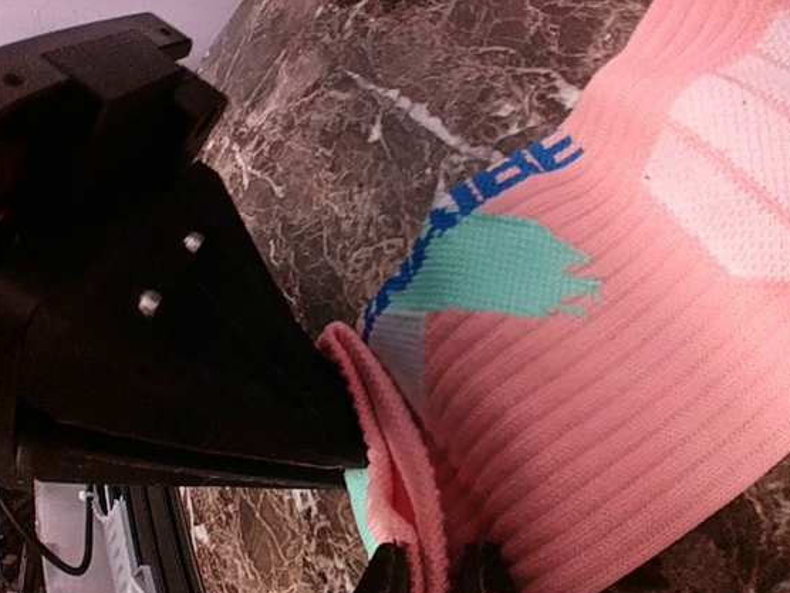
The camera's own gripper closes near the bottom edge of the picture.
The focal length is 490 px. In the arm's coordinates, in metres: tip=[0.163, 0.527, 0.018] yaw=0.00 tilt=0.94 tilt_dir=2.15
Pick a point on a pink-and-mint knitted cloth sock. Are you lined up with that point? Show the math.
Pink-and-mint knitted cloth sock: pixel (615, 324)
Where the gripper would land, going straight down: (435, 565)
Error right in the image ≈ 0.040 m
Error up in the image ≈ 0.046 m
Image right, in the arm's axes = (cos(yaw), sin(yaw)) = (cos(0.00), sin(0.00)) = (1.000, 0.000)
Image up, in the arm's axes = (-sin(yaw), cos(yaw)) = (0.000, 1.000)
Move = error right × image right + error up × image up = 0.040 × (1.000, 0.000) + 0.046 × (0.000, 1.000) = (0.040, 0.046) m
New position = tip + move = (0.163, 0.527) + (0.040, 0.046) = (0.203, 0.573) m
Length of the move = √(0.040² + 0.046²) = 0.061 m
Lined up (within 0.02 m)? 0.061 ≥ 0.02, so no
